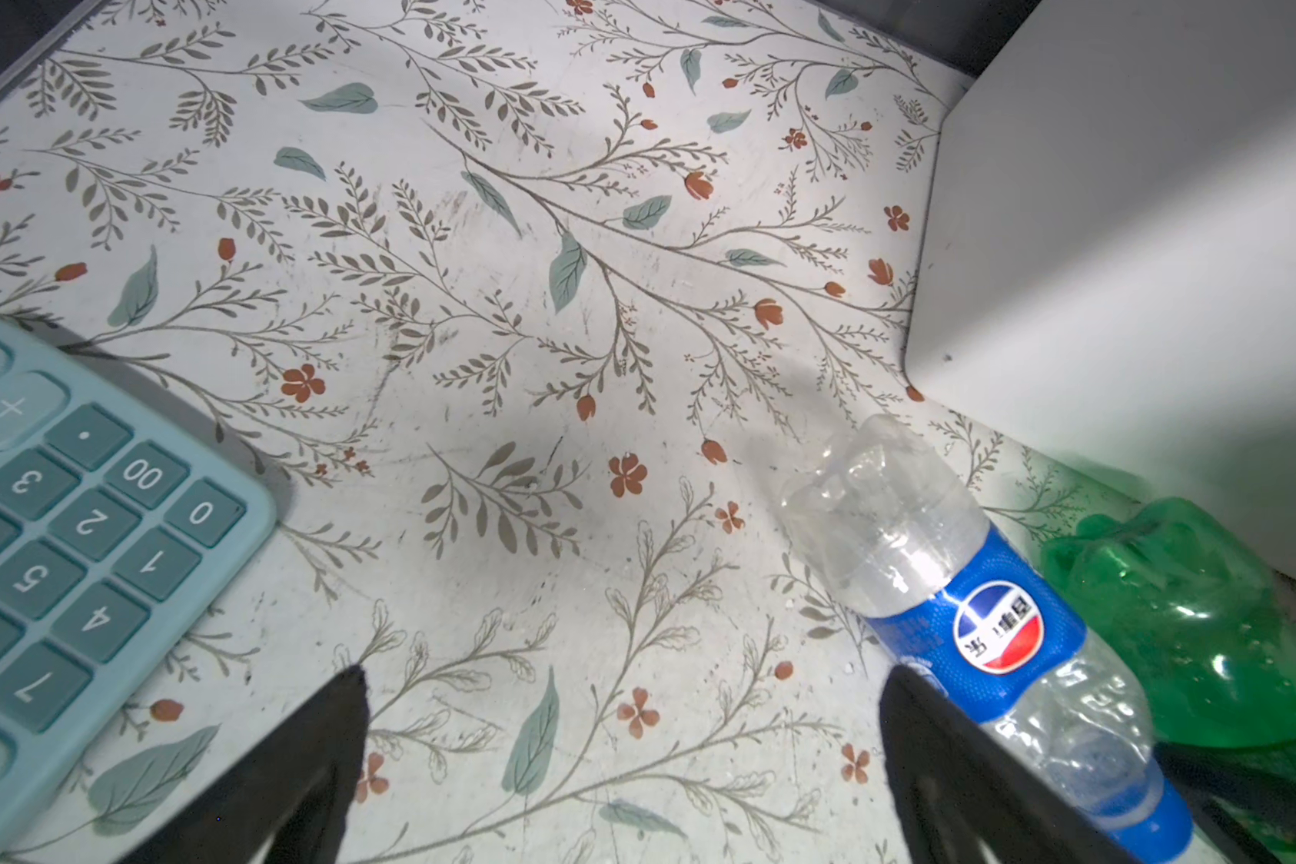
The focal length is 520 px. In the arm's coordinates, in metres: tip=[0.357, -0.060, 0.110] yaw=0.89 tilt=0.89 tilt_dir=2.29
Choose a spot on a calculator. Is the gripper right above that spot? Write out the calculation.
Calculator: pixel (43, 540)
Where the gripper would land: (562, 676)
Gap right in the image: about -0.152 m
Gap up in the image: about 0.037 m
Image right, in the arm's axes = (cos(yaw), sin(yaw)) = (cos(0.89), sin(0.89)) = (0.629, 0.777)
Image up, in the arm's axes = (-sin(yaw), cos(yaw)) = (-0.777, 0.629)
Move = gap right * image right + gap up * image up = -0.152 * (0.629, 0.777) + 0.037 * (-0.777, 0.629) = (-0.124, -0.095) m
Target = tip + move = (0.357, -0.060) + (-0.124, -0.095) = (0.233, -0.155) m
Distance to move = sqrt((-0.124)^2 + (-0.095)^2) = 0.156 m
Lined up (within 0.02 m)? 0.156 >= 0.02, so no
